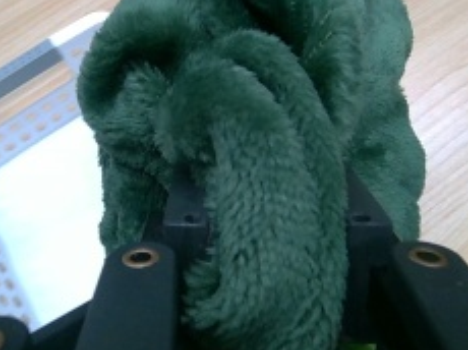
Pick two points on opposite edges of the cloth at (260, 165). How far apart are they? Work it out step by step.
True size: about 8.7 cm
Edge pixels: (105, 181), (423, 149)
Apparent size = sqrt((423 - 105)^2 + (181 - 149)^2) = 320 px
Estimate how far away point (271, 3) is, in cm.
8.9
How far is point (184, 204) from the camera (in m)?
0.08
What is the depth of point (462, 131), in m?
0.32
